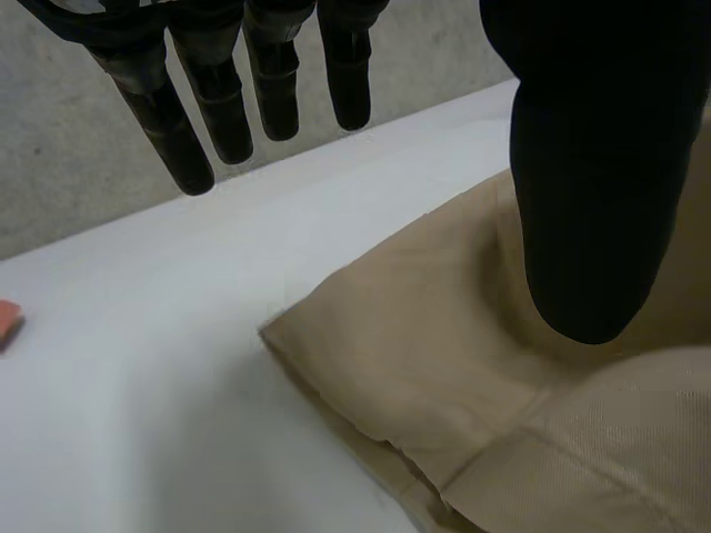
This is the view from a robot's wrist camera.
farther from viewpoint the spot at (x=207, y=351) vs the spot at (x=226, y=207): The spot at (x=226, y=207)
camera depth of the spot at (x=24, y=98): 18 inches
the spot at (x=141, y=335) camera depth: 11 inches
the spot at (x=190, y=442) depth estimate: 8 inches
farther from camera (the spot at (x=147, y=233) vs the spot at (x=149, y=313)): The spot at (x=147, y=233)
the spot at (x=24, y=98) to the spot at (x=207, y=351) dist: 16 inches
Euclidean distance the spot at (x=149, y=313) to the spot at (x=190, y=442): 5 inches
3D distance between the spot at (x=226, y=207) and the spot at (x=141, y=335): 9 inches
